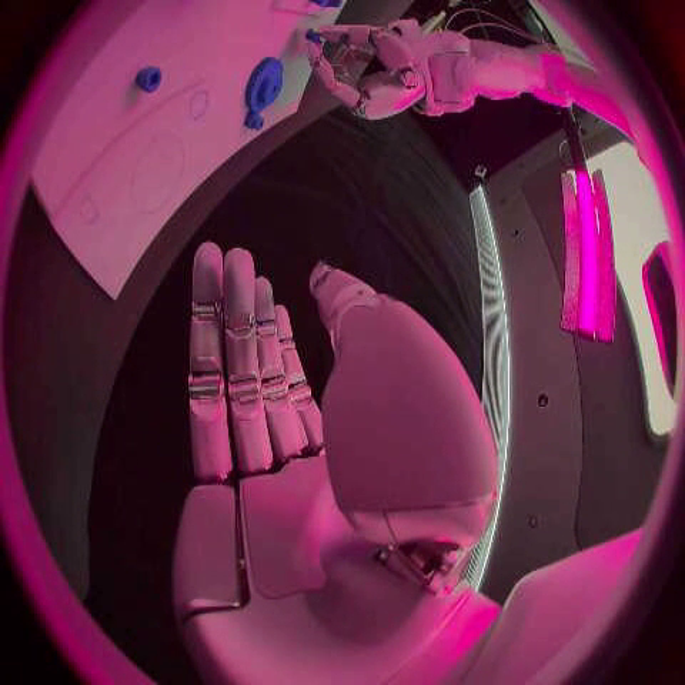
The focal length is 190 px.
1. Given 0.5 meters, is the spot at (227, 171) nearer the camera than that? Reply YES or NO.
YES.
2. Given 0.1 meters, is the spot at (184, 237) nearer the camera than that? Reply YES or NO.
NO.
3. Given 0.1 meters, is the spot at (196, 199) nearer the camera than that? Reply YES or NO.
NO.
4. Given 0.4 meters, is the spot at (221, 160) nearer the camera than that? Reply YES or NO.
YES.
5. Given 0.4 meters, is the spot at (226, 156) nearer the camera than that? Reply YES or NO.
YES.
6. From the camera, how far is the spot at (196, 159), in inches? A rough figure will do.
Around 5 inches.
